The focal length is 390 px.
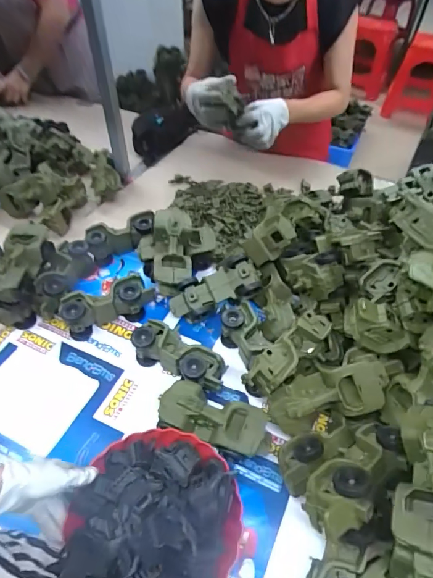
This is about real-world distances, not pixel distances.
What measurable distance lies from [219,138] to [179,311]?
2.329ft

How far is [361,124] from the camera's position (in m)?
2.475

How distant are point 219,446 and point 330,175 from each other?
82.9 centimetres

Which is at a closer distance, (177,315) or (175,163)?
(177,315)

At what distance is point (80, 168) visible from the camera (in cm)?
113.3

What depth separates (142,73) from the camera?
2447mm

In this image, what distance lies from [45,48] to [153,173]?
60.6cm

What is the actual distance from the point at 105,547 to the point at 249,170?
1.009 meters

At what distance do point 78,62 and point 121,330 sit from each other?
3.302 feet

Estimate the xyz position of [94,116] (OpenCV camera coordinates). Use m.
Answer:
(-0.421, -0.596, 1.364)

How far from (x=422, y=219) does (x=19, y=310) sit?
2.405 feet

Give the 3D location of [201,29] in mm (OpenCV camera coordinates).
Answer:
(-40, -683, 1040)

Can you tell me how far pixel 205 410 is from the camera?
2.100ft

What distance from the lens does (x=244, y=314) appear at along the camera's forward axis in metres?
0.760

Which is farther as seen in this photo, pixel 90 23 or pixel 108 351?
pixel 90 23

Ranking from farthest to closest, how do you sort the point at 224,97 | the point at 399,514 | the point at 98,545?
1. the point at 224,97
2. the point at 98,545
3. the point at 399,514

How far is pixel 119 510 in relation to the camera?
54.4 cm

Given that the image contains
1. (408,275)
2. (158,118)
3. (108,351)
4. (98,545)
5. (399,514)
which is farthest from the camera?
(158,118)

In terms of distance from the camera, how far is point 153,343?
2.308 ft

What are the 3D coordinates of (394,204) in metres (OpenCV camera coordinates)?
(0.352, -0.167, 0.780)

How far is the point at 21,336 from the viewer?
0.789 m

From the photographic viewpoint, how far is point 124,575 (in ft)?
1.603

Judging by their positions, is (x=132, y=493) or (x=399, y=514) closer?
(x=399, y=514)
